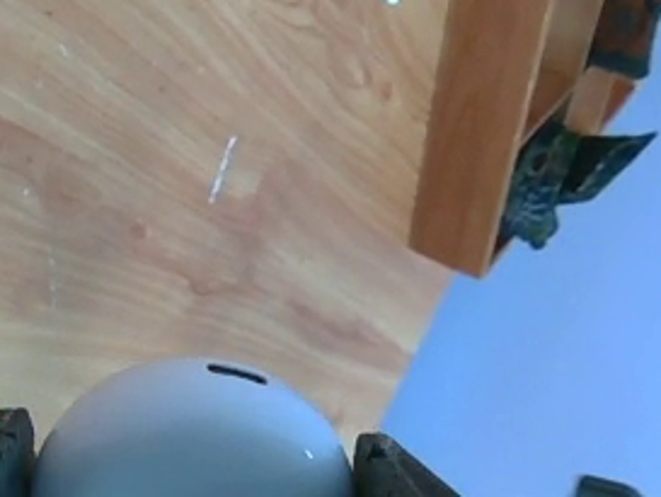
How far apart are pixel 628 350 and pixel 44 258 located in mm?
573

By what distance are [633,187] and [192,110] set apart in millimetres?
537

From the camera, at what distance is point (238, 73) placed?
34.0cm

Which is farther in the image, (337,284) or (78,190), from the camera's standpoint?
(337,284)

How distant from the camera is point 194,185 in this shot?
0.34m

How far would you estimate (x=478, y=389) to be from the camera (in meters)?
0.78

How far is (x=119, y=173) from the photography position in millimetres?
299

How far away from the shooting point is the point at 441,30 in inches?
19.53

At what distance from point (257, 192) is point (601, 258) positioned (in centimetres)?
45.7

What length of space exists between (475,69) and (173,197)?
22.2 cm

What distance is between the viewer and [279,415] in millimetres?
136

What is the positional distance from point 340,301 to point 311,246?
7.2cm

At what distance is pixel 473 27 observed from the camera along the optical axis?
487mm

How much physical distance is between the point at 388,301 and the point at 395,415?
0.752 ft

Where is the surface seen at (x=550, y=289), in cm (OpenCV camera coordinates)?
(17.2, 3.4, 78.3)

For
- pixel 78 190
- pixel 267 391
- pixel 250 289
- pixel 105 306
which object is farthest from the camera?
pixel 250 289

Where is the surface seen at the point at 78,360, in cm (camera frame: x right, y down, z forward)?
(-8.7, 3.8, 31.8)

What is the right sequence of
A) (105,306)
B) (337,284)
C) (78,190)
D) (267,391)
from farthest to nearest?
(337,284)
(105,306)
(78,190)
(267,391)

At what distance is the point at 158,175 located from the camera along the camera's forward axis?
0.32 m

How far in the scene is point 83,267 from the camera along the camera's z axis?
11.84 inches

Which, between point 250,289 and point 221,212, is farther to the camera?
point 250,289

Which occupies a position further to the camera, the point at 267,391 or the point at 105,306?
the point at 105,306

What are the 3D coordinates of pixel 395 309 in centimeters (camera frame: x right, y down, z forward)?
(4.0, 4.0, 62.0)
